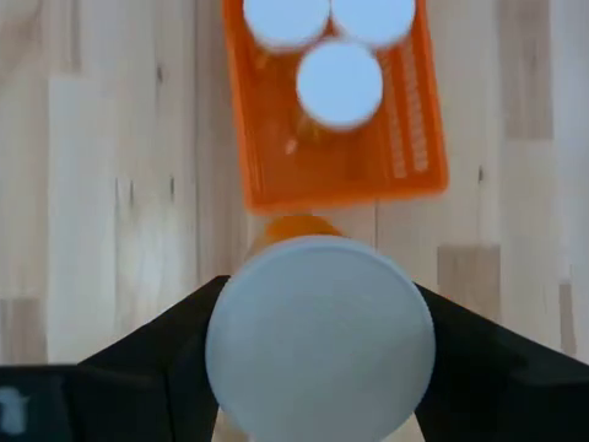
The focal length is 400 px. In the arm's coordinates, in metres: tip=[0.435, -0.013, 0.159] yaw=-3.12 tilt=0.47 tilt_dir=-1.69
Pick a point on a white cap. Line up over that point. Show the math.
White cap: at (320, 341)
Spot straight below the gripper: (313, 294)
Error right in the picture ≈ -0.004 m
Error up in the picture ≈ -0.007 m
Picture right, in the arm's axes = (cos(yaw), sin(yaw)) = (cos(-3.12), sin(-3.12)) = (-1.000, -0.022)
Picture up, in the arm's axes = (-sin(yaw), cos(yaw)) = (0.022, -1.000)
Move = error right · picture right + error up · picture up = -0.004 · (-1.000, -0.022) + (-0.007) · (0.022, -1.000) = (0.004, 0.007) m
New position = tip + move = (0.435, -0.013) + (0.004, 0.007) = (0.439, -0.006) m
Distance to move = √(0.004² + 0.007²) = 0.008 m
Lined up before the move (within 0.02 m)? 0.008 < 0.02, so yes
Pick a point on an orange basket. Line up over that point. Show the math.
Orange basket: at (313, 167)
Spot straight below the gripper: (313, 294)
Error right in the picture ≈ 0.026 m
Error up in the picture ≈ 0.077 m
Picture right, in the arm's axes = (cos(yaw), sin(yaw)) = (cos(-3.12), sin(-3.12)) = (-1.000, -0.022)
Picture up, in the arm's axes = (-sin(yaw), cos(yaw)) = (0.022, -1.000)
Move = error right · picture right + error up · picture up = 0.026 · (-1.000, -0.022) + 0.077 · (0.022, -1.000) = (-0.024, -0.078) m
New position = tip + move = (0.435, -0.013) + (-0.024, -0.078) = (0.411, -0.091) m
Distance to move = √((-0.024)² + (-0.078)²) = 0.082 m
Lined up before the move (within 0.02 m)? 0.082 ≥ 0.02, so no
